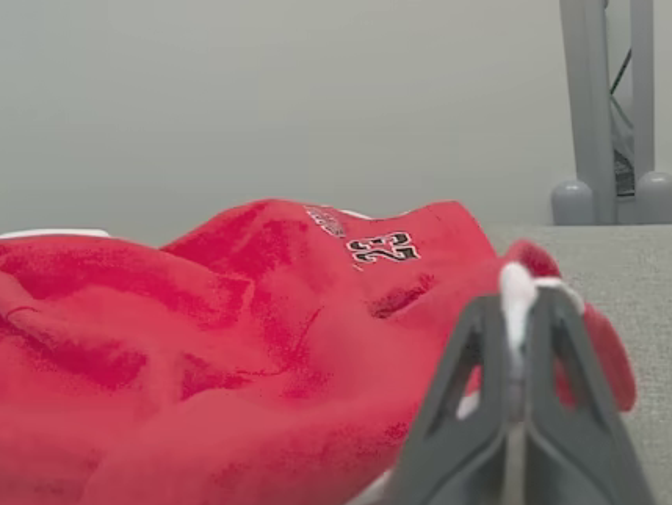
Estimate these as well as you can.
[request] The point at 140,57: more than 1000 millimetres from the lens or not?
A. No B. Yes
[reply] A
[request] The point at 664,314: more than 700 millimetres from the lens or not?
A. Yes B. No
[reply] B
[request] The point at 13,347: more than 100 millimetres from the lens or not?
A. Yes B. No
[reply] A
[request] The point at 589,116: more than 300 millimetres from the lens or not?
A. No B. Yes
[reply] B
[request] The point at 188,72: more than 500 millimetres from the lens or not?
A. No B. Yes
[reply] B
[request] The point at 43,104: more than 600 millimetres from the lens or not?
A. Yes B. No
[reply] A
